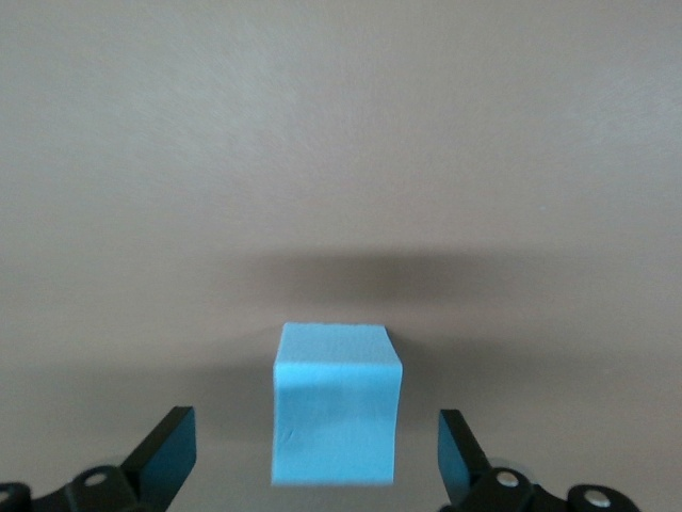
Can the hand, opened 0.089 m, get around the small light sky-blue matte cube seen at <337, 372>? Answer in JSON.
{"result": true}
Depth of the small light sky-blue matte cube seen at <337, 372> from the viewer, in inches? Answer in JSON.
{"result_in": 7.3}
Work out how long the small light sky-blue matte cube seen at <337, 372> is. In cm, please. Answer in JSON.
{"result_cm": 8.0}
